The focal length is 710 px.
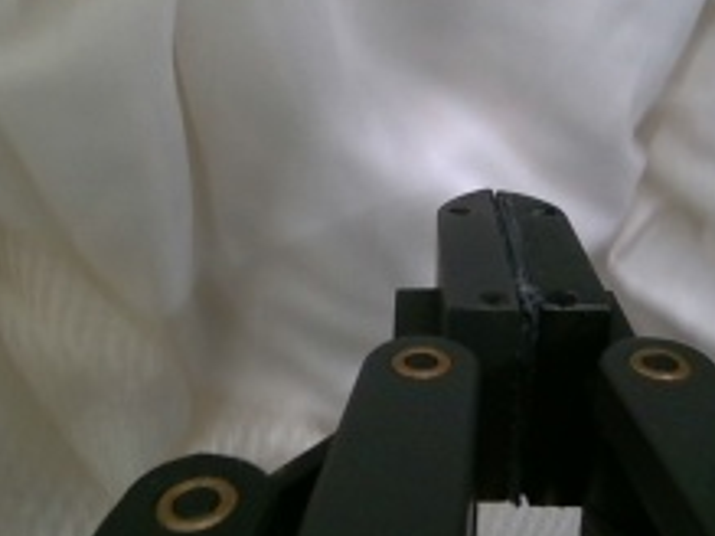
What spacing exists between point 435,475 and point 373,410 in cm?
1.1

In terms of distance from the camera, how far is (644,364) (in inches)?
2.87

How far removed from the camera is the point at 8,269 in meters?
0.161

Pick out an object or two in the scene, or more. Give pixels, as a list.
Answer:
- white cloth (419, 63)

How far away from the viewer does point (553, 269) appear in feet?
0.293

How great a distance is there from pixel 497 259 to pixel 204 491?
0.048 metres

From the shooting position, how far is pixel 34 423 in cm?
16.7

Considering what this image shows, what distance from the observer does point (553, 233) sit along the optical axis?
3.91 inches

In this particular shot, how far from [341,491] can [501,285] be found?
0.037 m

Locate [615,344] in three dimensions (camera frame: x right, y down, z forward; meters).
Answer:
(0.028, 0.008, 0.075)

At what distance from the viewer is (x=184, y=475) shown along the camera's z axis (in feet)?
0.212

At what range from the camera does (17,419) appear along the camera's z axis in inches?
6.55

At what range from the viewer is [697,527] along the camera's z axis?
53 mm

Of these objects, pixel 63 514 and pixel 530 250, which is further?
pixel 63 514

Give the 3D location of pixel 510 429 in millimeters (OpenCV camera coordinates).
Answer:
(18, 19, 84)
